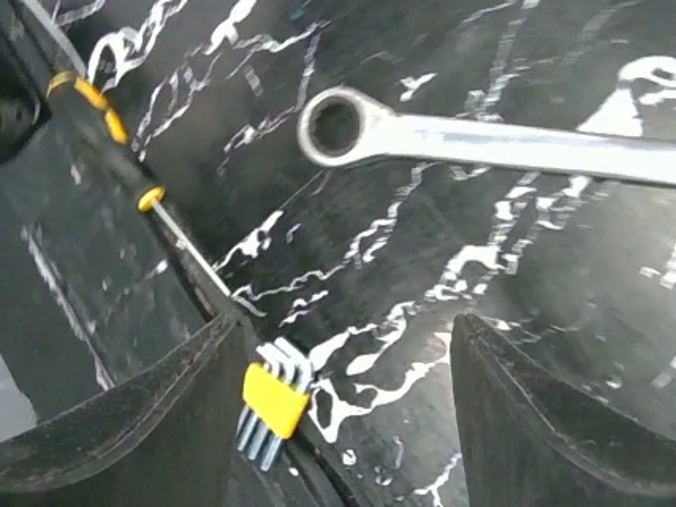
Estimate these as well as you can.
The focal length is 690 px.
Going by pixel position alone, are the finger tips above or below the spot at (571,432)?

above

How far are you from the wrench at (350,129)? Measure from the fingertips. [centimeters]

18.2

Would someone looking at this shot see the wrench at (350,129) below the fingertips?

no

